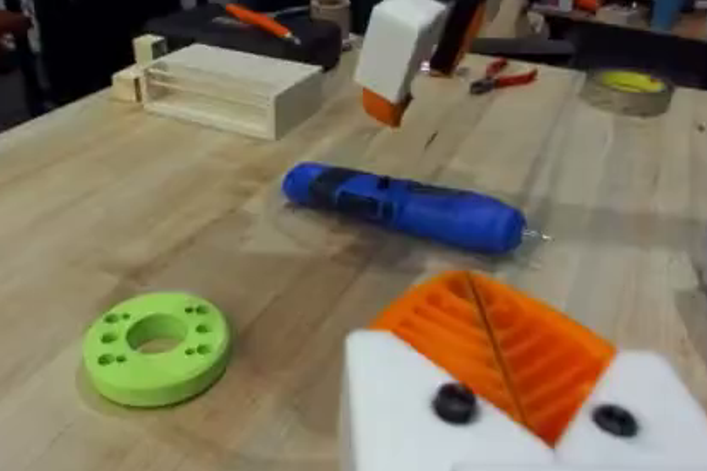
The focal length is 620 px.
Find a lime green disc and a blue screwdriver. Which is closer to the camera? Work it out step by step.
Lime green disc: at (156, 345), depth ≈ 40.4 cm
Blue screwdriver: at (461, 218), depth ≈ 48.4 cm
Comparison: 40.4 < 48.4
Answer: lime green disc
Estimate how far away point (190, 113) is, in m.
0.72
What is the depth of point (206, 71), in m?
0.71
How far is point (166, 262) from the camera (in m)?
0.49
